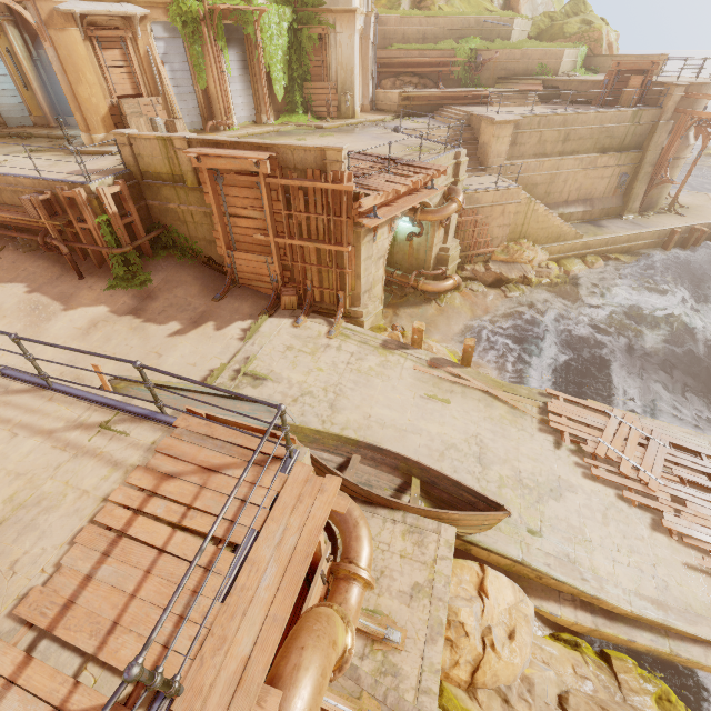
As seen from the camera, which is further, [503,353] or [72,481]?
[503,353]

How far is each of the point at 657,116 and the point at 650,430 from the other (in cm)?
2006

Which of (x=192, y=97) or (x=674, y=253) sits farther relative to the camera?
(x=674, y=253)

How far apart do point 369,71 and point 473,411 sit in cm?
2123

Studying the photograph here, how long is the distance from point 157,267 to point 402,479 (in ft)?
38.2

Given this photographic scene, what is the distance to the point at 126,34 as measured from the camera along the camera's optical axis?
1398cm

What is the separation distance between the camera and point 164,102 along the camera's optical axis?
52.1 feet

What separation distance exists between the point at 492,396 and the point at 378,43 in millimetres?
23733

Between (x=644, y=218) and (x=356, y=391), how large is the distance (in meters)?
24.9

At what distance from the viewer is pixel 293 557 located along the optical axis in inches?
139

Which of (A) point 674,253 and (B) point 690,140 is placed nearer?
(B) point 690,140

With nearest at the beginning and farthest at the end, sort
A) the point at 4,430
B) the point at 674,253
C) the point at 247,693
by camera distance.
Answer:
the point at 247,693, the point at 4,430, the point at 674,253

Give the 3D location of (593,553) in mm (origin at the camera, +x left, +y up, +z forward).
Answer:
(-5708, -4750, 8516)

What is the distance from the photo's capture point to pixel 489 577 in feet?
23.9

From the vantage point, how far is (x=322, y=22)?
17750mm

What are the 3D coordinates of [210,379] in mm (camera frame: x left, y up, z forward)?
(4167, -687, 10219)

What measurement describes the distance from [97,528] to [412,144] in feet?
56.3

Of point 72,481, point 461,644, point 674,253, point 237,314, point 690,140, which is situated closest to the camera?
point 72,481

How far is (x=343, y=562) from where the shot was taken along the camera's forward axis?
17.9ft

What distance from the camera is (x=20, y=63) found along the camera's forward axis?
16422 millimetres

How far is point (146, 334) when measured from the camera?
1150cm

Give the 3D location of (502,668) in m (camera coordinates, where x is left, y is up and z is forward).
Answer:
(-2.58, -5.47, 6.22)

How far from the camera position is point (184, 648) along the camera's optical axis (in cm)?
302
